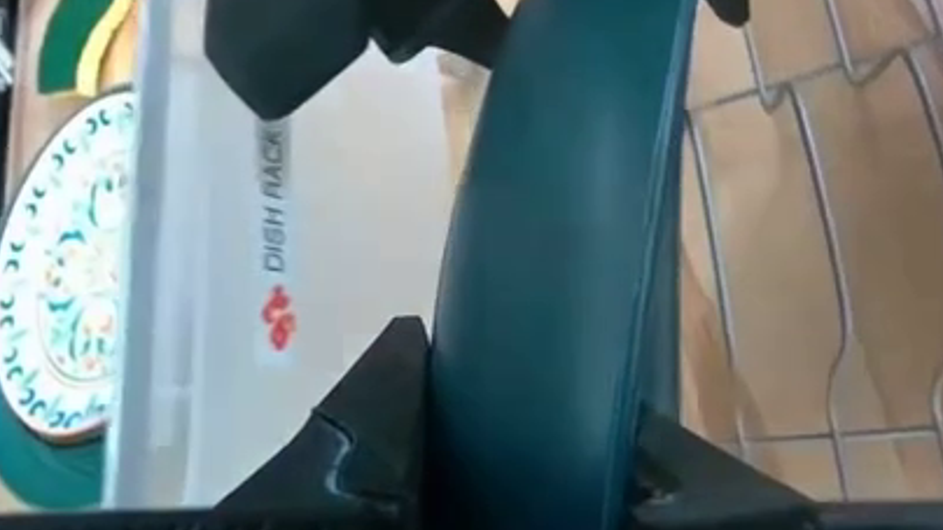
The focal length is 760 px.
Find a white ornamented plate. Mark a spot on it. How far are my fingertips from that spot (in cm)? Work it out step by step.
Where the fingertips would meet: at (488, 354), depth ≈ 10.9 cm
White ornamented plate: at (57, 265), depth ≈ 47.0 cm
Ahead = object depth - fingertip depth = 47.0 - 10.9 = 36.1 cm
Right of the fingertips ≈ -23.3 cm
Down from the fingertips ≈ 0.6 cm
Total distance = √(ahead² + right² + down²) = √(36.1² + (-23.3)² + 0.6²) = 43.0 cm
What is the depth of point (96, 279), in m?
0.44
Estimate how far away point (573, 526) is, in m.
0.06
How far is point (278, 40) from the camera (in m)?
0.18
